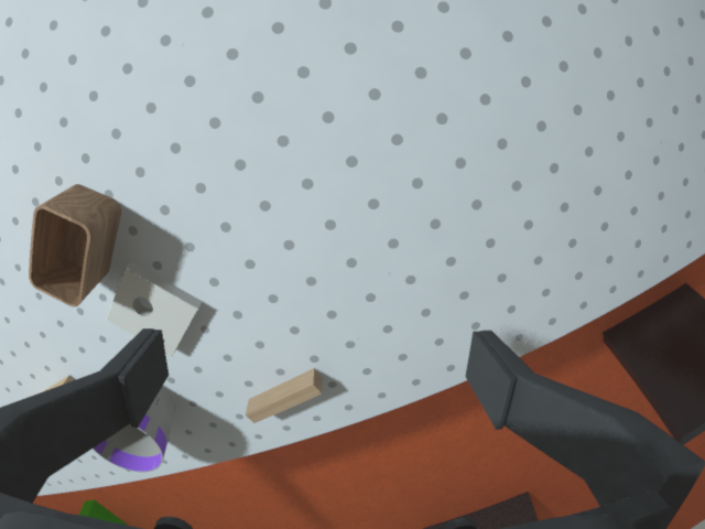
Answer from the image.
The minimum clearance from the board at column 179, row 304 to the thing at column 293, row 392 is 0.075m.
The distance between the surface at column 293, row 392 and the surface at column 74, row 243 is 0.202m.
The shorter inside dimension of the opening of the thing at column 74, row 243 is 0.041m.
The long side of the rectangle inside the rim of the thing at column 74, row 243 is 0.062m.
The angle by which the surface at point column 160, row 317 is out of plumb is 90°.
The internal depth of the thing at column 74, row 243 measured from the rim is 0.043m.
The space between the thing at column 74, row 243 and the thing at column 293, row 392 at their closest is 0.155m.
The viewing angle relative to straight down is 27°.
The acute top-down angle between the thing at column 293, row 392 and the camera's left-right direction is 32°.
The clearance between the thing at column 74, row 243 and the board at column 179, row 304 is 0.014m.
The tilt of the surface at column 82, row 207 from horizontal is 90°.
